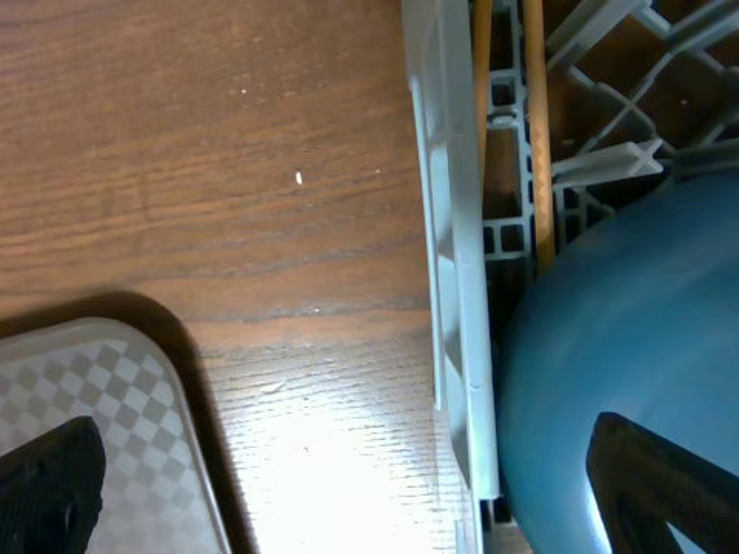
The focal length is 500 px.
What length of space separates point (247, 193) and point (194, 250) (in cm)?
4.2

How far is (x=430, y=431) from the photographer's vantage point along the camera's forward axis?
268 mm

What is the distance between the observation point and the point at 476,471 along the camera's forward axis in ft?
0.534

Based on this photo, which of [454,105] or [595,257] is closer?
[454,105]

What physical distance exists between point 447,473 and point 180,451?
0.485 ft

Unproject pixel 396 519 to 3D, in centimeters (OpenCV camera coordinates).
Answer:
(1.4, 13.3, 27.5)

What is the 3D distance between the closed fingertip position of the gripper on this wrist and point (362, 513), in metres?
0.205

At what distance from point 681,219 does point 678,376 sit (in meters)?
0.053

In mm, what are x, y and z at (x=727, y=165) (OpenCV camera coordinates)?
(145, -46, 212)

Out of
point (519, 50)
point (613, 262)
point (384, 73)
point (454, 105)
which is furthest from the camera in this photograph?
point (384, 73)

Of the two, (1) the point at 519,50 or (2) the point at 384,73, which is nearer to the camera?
(1) the point at 519,50

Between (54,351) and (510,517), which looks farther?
(54,351)

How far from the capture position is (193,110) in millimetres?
255

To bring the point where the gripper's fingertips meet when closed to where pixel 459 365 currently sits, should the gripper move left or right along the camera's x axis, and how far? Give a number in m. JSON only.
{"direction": "right", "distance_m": 0.037}

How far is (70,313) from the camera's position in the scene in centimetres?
27.2

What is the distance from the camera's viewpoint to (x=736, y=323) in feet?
0.485

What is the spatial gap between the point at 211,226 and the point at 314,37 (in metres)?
0.110

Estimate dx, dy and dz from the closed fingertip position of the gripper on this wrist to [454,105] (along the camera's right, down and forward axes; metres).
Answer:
(0.032, -0.084, 0.053)

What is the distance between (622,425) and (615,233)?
0.375 ft

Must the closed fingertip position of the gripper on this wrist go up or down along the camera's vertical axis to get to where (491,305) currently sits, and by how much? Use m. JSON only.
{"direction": "up", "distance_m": 0.021}

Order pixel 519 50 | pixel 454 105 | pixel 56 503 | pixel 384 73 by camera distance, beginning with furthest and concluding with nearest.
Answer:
pixel 384 73 → pixel 519 50 → pixel 454 105 → pixel 56 503

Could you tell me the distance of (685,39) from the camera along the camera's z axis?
216mm

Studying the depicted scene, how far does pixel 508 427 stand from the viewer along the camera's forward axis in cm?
18.9

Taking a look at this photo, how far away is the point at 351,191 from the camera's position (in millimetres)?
255

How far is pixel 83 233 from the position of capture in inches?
10.49

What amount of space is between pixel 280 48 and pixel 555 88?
13.5 centimetres

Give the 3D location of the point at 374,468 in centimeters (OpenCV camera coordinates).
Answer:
(0.3, 10.4, 27.2)
